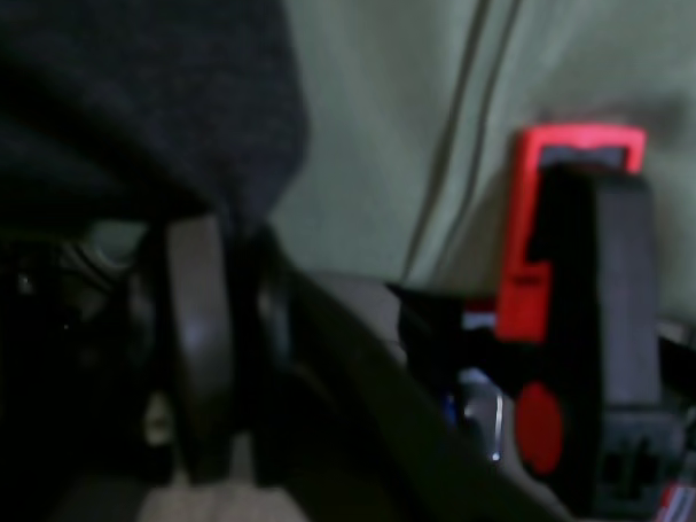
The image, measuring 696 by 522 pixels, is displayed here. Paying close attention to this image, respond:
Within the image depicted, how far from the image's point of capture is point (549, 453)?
0.16 metres

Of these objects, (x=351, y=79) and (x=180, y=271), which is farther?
(x=351, y=79)

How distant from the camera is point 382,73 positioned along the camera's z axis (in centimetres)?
16.4

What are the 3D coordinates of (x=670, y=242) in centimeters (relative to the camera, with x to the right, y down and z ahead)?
(8.1, -0.4, 18.2)

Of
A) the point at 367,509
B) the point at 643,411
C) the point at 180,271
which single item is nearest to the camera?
the point at 367,509

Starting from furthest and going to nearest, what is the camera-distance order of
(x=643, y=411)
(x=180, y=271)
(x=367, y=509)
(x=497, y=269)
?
(x=497, y=269)
(x=643, y=411)
(x=180, y=271)
(x=367, y=509)

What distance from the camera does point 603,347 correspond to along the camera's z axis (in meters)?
0.15

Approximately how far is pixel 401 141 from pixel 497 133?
0.076 feet

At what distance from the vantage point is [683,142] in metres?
0.18

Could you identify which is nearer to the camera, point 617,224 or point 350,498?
point 350,498

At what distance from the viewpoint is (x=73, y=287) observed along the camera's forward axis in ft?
2.79

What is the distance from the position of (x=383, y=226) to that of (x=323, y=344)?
0.09m

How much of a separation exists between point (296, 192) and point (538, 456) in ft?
0.29

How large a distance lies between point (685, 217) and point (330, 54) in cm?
10.0

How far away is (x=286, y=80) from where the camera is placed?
15.8cm

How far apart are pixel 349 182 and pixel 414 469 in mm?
112

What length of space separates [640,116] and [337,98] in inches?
2.94

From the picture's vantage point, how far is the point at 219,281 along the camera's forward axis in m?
0.10

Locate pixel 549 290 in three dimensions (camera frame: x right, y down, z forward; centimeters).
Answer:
(4.8, 0.8, 16.6)

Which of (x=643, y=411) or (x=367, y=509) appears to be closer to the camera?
(x=367, y=509)

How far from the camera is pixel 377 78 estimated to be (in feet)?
0.54

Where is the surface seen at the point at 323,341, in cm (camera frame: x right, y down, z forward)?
(-0.4, 1.1, 8.5)

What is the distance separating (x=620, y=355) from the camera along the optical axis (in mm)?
146
